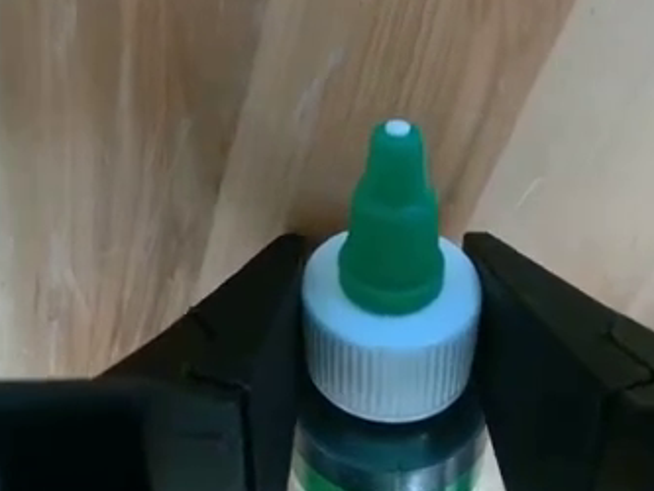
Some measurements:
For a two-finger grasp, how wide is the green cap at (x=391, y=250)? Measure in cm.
1.2 centimetres.
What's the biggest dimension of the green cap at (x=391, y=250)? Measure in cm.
2.7 centimetres.
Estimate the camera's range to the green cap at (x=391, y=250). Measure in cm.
8.4 centimetres.
